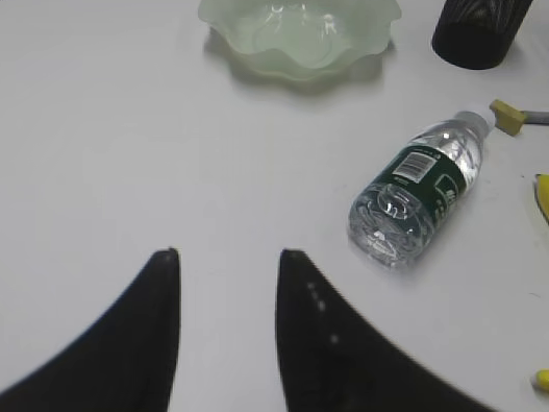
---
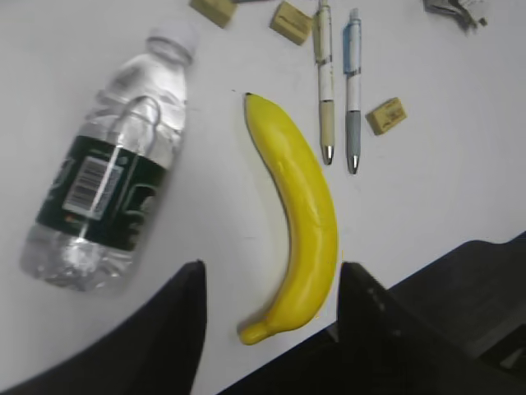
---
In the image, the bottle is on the left.
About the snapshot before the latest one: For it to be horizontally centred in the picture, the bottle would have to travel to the left.
